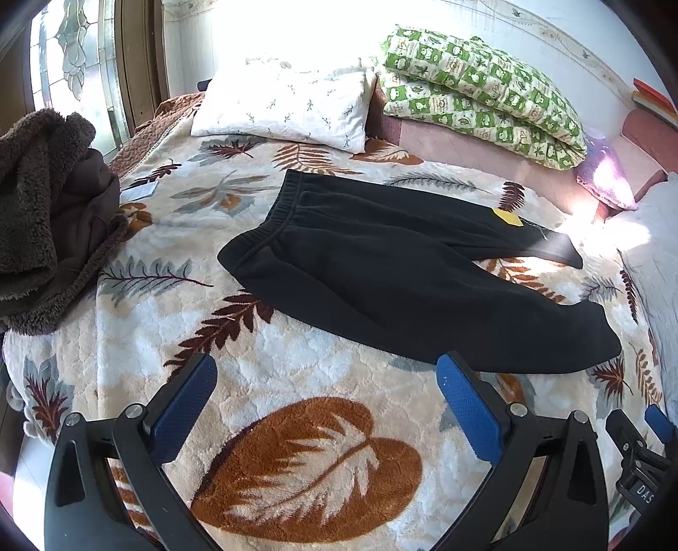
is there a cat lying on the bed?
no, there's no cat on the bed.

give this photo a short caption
black pants laid out on a bed

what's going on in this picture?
a robot's gripper fingers with blue pads reach over a bed where a pair of black pants is laid out on a leaf-patterned blanket, with pillows at the back.

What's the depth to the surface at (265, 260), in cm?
22.8

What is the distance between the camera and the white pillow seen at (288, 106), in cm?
43.1

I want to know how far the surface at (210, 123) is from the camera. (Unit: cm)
45.6

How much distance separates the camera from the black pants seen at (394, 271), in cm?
25.3

